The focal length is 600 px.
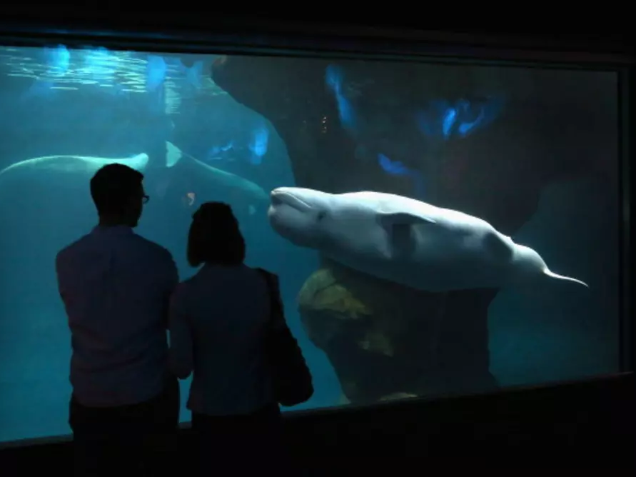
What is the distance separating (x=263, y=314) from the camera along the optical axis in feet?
7.02

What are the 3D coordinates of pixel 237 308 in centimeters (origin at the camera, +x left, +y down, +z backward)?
(28, 24, -211)

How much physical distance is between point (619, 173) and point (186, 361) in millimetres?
3584

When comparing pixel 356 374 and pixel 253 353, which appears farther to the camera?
pixel 356 374

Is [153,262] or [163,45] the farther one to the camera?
[163,45]

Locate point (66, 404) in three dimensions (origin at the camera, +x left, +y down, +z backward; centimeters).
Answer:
(463, 305, -1114)

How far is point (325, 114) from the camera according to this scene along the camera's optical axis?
6.73 meters

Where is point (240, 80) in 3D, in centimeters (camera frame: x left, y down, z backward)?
(93, -192, -734)

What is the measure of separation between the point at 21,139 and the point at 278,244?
5.25 meters

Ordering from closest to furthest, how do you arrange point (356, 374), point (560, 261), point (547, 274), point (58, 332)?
point (547, 274) → point (356, 374) → point (560, 261) → point (58, 332)

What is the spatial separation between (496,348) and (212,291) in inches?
364

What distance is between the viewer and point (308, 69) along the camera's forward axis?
24.0ft

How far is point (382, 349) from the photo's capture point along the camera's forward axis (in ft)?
19.8

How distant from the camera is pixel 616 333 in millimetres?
5092

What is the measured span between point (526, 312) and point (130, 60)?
7.54 metres

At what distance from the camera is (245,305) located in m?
2.11

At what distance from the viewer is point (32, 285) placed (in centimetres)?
951

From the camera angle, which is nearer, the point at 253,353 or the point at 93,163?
the point at 253,353

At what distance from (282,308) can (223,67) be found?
5747mm

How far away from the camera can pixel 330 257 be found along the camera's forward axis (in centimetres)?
511

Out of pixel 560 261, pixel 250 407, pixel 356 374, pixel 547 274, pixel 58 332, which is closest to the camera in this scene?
pixel 250 407

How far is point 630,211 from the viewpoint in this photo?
14.2 ft

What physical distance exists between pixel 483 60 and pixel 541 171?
2746mm
